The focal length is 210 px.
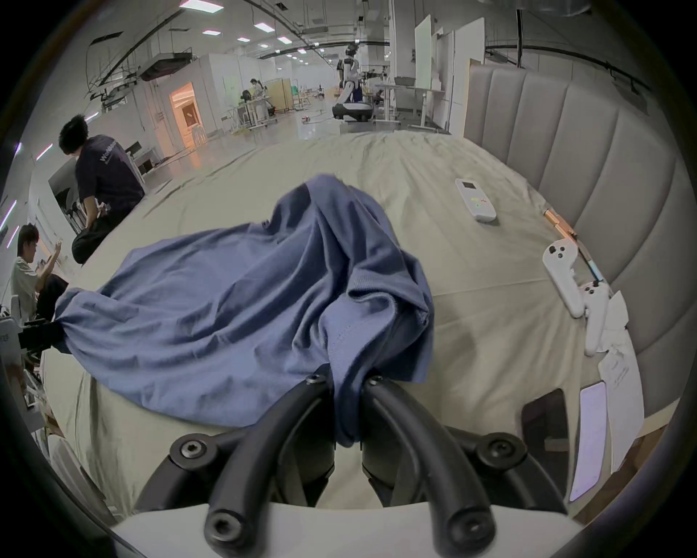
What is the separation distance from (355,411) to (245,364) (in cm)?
12.2

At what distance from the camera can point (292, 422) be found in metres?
0.060

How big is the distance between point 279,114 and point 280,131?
2.632 m

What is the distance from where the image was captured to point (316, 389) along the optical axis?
80 mm

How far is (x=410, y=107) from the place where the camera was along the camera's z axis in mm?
3458

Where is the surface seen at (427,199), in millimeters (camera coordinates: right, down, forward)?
(143, -146, 340)

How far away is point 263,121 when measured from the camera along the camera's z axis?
4150 mm

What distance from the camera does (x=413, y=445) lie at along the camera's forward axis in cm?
4.9

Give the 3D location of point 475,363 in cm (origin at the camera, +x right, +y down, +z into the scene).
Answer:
(12.6, 8.4, 17.0)

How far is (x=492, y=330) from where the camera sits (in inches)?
7.37

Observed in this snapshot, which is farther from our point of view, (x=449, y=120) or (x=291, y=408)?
(x=449, y=120)

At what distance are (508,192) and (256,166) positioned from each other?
0.687 metres

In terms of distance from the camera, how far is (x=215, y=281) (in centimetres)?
22.8

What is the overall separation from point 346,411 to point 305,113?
20.416 ft

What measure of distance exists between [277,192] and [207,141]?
6.882 metres

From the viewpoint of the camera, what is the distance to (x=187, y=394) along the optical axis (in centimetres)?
13.7

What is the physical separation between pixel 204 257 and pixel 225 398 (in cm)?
20.7

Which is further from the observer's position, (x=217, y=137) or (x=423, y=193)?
(x=217, y=137)

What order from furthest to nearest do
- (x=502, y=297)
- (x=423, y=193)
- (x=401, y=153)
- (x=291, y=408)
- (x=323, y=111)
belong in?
(x=323, y=111)
(x=401, y=153)
(x=423, y=193)
(x=502, y=297)
(x=291, y=408)

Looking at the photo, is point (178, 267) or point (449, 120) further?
point (449, 120)

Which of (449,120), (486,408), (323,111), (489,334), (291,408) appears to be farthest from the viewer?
(323,111)

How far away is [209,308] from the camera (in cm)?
19.6

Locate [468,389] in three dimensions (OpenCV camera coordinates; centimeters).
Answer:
(11.3, 10.4, 15.6)
